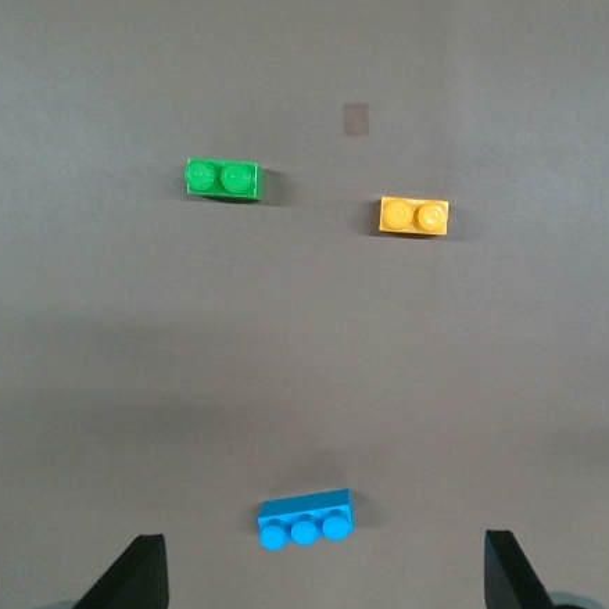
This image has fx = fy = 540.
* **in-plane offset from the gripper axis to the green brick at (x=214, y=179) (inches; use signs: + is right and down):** [-4.8, -6.9]
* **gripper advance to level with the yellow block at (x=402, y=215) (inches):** 13.5
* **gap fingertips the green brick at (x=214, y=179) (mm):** 392
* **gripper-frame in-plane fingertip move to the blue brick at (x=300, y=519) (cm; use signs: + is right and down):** [-5.3, 15.5]
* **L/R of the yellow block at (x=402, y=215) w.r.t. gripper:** right
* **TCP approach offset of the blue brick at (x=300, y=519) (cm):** 37.0
